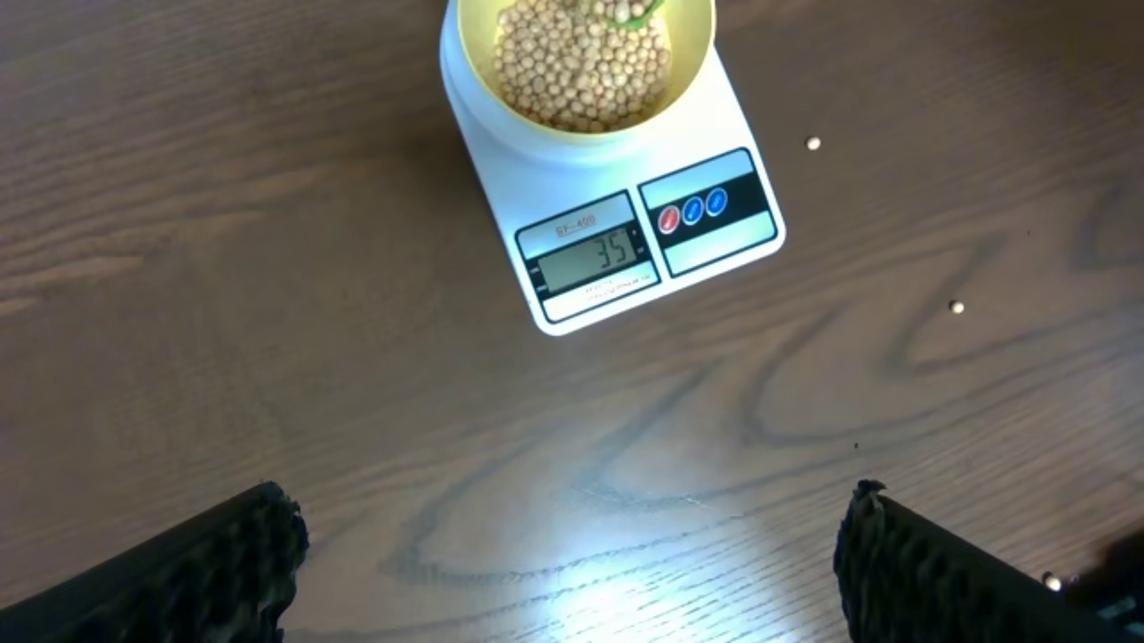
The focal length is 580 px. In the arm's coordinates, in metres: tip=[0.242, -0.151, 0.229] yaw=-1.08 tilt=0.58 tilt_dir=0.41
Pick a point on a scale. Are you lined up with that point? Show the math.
Scale: pixel (633, 215)
Where the gripper would land: (554, 431)
Gap right in the image ~ 0.042 m
Gap up in the image ~ 0.119 m
Image right, in the arm's axes = (cos(yaw), sin(yaw)) = (cos(-1.08), sin(-1.08)) = (0.471, -0.882)
Image up, in the arm's axes = (-sin(yaw), cos(yaw)) = (0.882, 0.471)
Move = gap right * image right + gap up * image up = 0.042 * (0.471, -0.882) + 0.119 * (0.882, 0.471) = (0.125, 0.019) m
New position = tip + move = (0.242, -0.151) + (0.125, 0.019) = (0.367, -0.132) m
Distance to move = sqrt(0.125**2 + 0.019**2) = 0.126 m
Lined up (within 0.02 m)? 0.126 >= 0.02, so no
